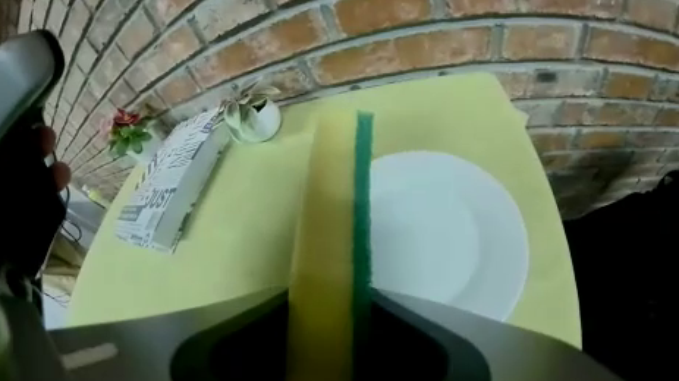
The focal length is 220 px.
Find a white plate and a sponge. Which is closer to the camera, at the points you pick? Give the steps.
White plate: at (448, 230), depth ≈ 14.7 cm
Sponge: at (330, 274), depth ≈ 9.2 cm
Depths: 9.2 < 14.7
Closer to the camera: sponge
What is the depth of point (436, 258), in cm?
14.1
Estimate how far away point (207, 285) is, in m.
0.197
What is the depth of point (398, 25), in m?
0.214
